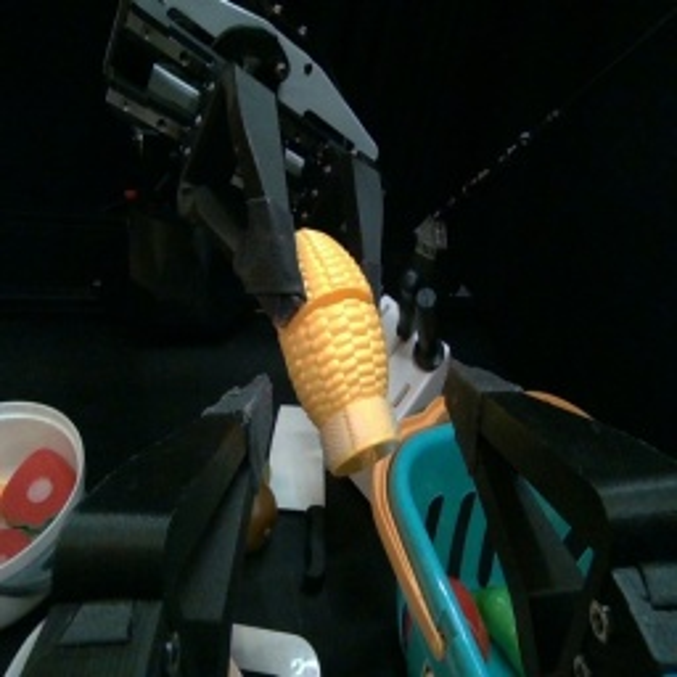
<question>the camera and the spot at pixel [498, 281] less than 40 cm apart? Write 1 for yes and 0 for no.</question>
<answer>0</answer>
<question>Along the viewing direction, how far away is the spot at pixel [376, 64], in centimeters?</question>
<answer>About 55.6 cm.</answer>
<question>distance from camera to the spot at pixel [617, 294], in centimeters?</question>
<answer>The spot at pixel [617, 294] sits about 42.1 cm away.</answer>
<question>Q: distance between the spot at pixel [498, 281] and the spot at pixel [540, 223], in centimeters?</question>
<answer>Just about 8.6 cm.</answer>
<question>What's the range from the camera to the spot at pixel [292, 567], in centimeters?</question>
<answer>I'd say 30.6 cm.</answer>
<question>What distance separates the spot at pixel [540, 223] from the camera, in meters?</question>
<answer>0.503 m from the camera.</answer>
